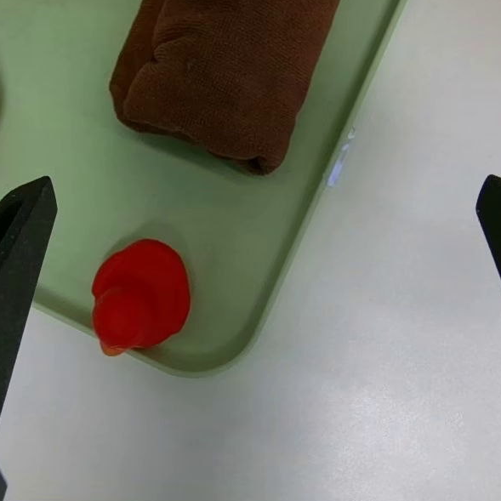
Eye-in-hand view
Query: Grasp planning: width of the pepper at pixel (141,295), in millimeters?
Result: Roughly 43 millimeters.
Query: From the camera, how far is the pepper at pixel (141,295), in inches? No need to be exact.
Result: Roughly 9 inches.
